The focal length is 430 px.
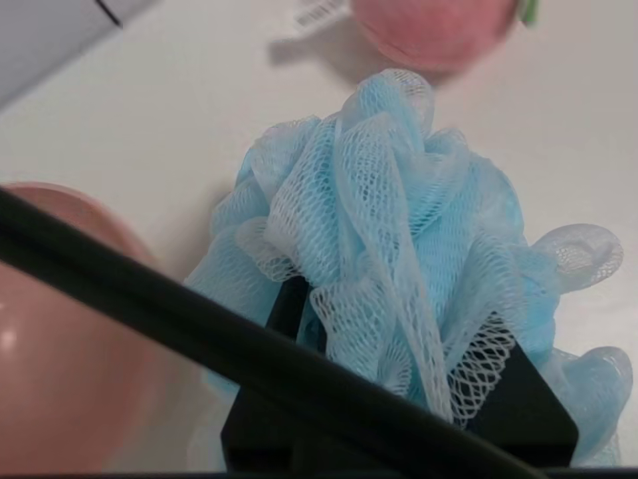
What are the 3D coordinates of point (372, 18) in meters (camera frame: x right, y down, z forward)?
(0.029, -0.120, 0.233)

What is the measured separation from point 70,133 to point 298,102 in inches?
6.44

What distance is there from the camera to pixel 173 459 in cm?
24.3

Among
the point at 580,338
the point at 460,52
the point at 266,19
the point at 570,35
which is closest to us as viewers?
the point at 580,338

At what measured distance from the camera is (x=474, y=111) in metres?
0.267

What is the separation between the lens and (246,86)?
0.294 metres

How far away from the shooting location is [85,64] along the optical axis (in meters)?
0.319

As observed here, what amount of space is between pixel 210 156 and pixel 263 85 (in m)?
0.060

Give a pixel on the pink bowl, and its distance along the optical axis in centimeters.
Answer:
(10,346), 25.7 centimeters

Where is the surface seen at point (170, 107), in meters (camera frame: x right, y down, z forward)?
(-0.102, -0.091, 0.299)

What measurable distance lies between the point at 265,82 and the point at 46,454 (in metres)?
0.255

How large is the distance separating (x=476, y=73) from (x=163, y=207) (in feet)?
0.723

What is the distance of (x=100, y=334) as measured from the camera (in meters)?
0.255

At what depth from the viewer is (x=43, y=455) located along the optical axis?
9.10 inches

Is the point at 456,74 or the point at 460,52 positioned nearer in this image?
the point at 460,52

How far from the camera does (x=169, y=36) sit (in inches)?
12.31

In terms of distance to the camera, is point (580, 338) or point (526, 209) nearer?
point (580, 338)

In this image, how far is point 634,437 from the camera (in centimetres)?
21.2
